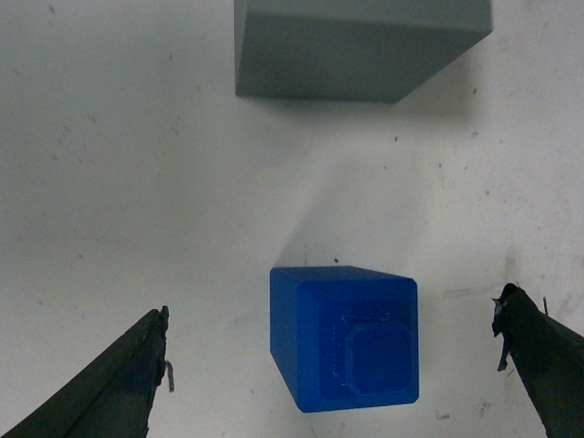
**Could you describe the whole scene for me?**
A blue block sits on a pale, scuffed surface between two dark gripper fingers that reach in from the lower corners. A grey block-like object is partly visible at the top edge of the view.

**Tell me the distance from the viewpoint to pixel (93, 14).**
0.193 m

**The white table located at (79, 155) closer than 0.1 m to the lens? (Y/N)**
N

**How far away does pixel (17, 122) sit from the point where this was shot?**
0.184 m

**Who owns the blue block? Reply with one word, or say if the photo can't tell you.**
Unknown

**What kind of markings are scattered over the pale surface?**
Small dark specks and scuffs

